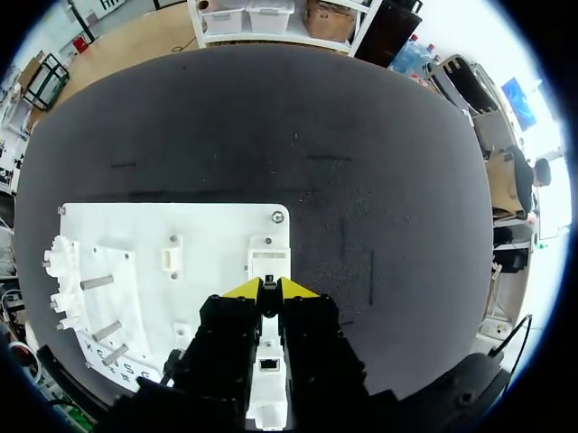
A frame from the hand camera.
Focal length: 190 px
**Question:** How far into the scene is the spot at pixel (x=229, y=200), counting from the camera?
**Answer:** 6.2 in

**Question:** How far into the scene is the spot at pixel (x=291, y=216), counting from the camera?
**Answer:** 6.3 in

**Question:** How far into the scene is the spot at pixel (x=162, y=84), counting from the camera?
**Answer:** 6.5 in

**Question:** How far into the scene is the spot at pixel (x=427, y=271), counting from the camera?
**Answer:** 6.7 in

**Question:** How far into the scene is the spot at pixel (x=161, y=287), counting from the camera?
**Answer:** 5.2 in

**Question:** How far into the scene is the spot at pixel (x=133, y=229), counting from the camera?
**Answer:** 5.4 in

